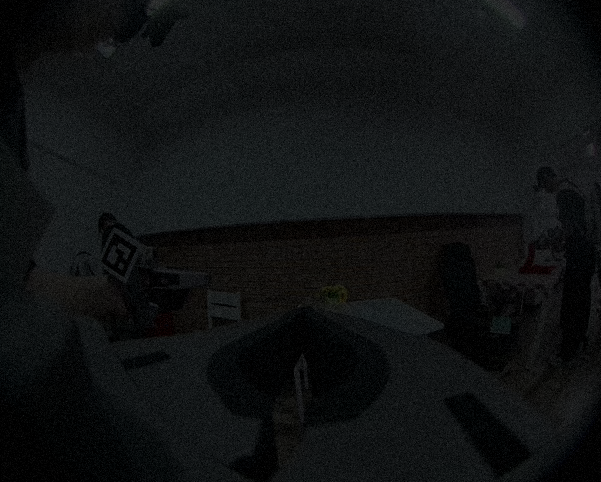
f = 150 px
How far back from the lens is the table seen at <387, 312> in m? around 0.814 meters
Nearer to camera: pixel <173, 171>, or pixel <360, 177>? pixel <360, 177>
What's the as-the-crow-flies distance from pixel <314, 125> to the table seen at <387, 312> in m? around 1.605 meters
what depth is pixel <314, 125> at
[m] around 1.160 meters
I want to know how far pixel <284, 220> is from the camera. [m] around 1.124 meters
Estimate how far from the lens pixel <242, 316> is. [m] around 1.231 meters
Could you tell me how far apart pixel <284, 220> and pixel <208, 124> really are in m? around 1.518 meters
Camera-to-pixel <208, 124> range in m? around 1.311 meters
